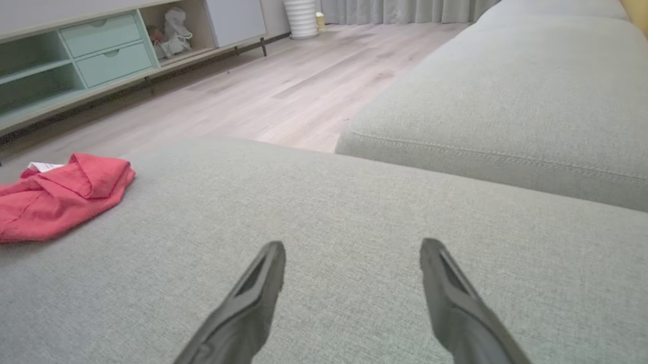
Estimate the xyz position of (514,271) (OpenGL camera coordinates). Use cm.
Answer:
(13.3, -6.2, -21.9)

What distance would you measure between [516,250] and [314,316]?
0.519 ft

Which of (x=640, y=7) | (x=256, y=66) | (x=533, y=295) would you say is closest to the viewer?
(x=533, y=295)

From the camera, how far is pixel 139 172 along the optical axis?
0.472 m

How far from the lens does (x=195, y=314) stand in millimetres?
233

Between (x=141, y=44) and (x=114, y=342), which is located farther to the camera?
(x=141, y=44)

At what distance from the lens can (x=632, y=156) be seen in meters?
0.397

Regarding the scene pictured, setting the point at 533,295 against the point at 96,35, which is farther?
the point at 96,35

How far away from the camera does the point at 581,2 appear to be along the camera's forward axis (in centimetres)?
146.2

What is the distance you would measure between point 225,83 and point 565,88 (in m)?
2.165

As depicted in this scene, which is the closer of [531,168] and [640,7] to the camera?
[531,168]

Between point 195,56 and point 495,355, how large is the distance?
8.910 ft

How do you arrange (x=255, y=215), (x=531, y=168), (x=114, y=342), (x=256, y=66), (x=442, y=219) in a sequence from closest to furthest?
(x=114, y=342), (x=442, y=219), (x=255, y=215), (x=531, y=168), (x=256, y=66)

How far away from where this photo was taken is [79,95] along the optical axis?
188.8 cm

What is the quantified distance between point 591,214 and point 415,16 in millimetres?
3792

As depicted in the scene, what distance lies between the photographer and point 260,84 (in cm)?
224.4

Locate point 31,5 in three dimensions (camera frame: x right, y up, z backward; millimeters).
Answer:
(-1567, 944, -1944)

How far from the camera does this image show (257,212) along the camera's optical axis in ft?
1.090

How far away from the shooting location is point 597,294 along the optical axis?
19.3 centimetres

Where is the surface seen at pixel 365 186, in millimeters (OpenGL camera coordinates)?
(44, -5, -356)

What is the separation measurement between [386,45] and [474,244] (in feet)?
9.385

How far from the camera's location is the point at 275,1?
3.413m

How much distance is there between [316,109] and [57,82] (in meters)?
1.525
